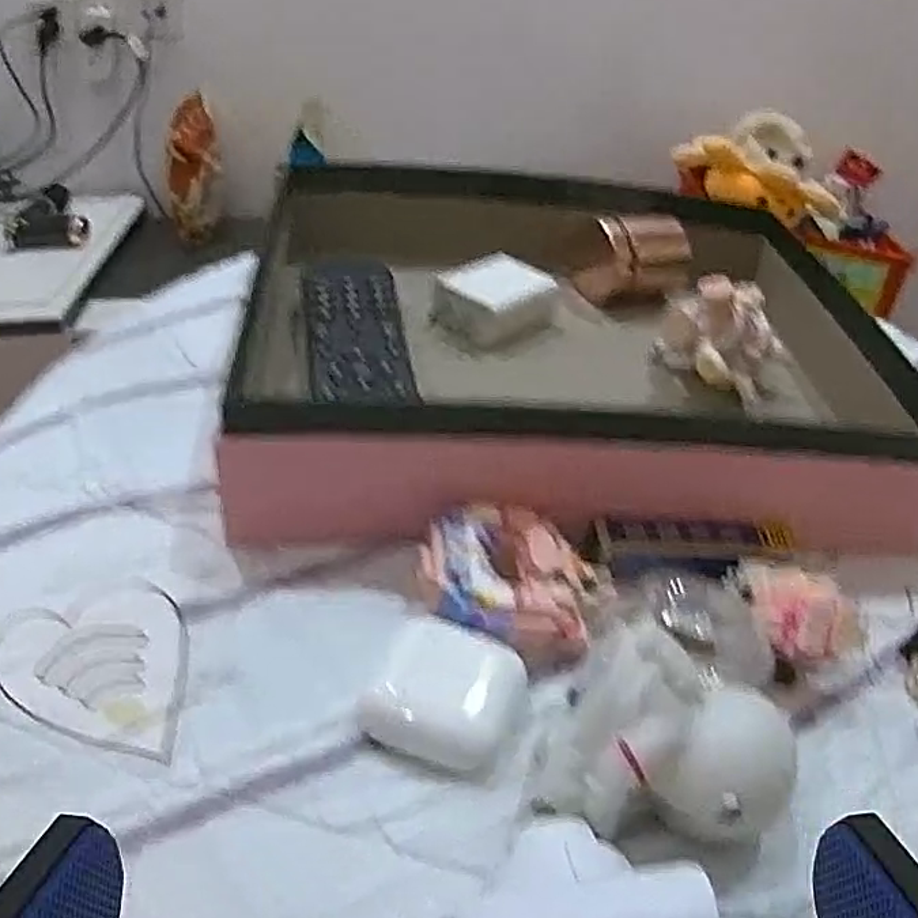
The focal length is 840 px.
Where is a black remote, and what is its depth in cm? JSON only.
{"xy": [355, 327], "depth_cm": 35.6}
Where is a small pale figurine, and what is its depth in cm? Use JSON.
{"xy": [718, 333], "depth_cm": 34.6}
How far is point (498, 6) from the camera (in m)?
1.00
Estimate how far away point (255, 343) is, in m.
0.31
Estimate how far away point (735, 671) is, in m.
0.26
